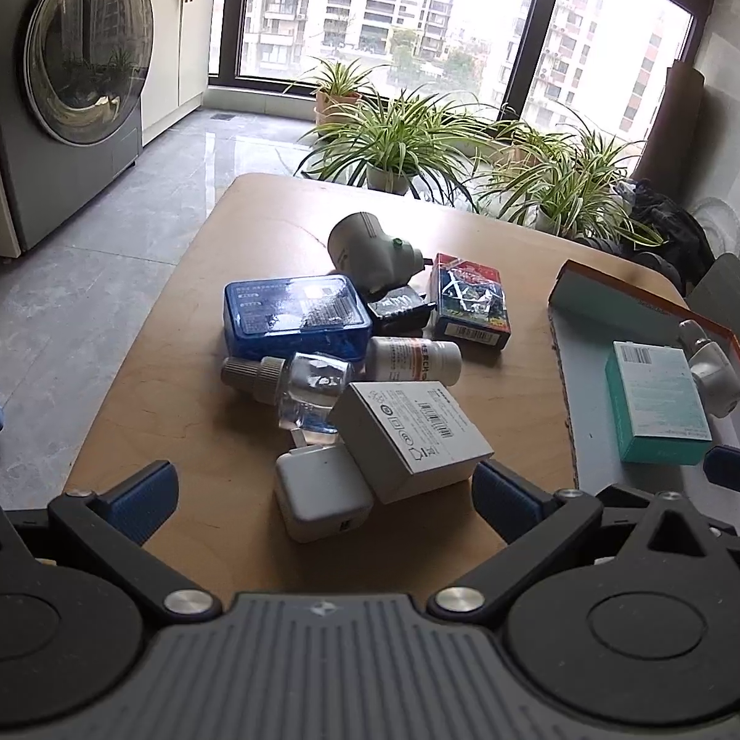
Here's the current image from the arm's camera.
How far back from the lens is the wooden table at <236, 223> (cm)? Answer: About 40.6 centimeters
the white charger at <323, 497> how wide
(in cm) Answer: About 4.2 centimeters
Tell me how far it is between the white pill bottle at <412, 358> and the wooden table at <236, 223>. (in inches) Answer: About 9.0 inches
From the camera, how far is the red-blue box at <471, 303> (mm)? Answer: About 338 millimeters
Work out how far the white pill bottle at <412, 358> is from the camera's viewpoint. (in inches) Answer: About 10.7 inches
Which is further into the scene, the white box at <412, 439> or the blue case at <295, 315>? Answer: The blue case
